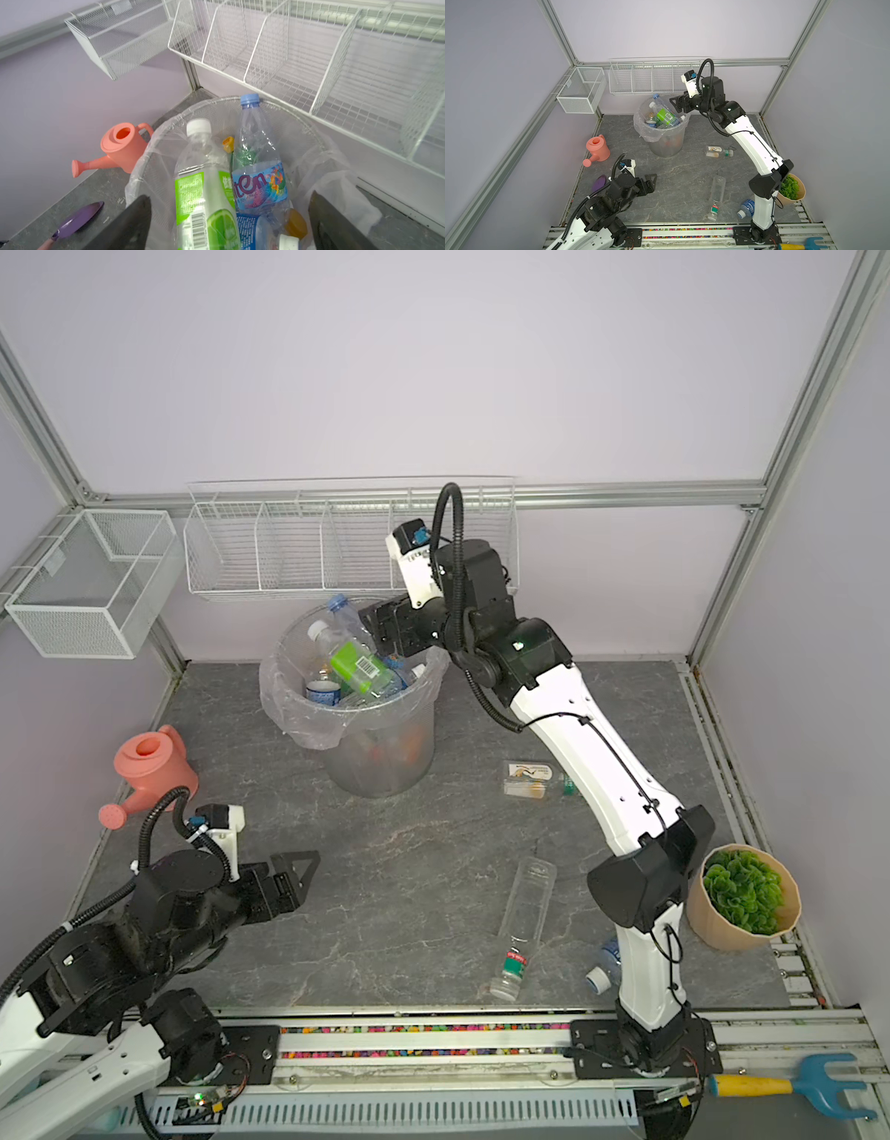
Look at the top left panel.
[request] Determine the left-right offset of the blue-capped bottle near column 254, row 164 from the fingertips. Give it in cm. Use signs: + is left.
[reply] -4.0
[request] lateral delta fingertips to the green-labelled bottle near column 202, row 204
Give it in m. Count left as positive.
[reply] +0.028
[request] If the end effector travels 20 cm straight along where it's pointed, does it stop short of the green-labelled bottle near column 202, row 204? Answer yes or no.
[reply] No
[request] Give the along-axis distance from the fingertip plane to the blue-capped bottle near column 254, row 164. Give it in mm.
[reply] 144
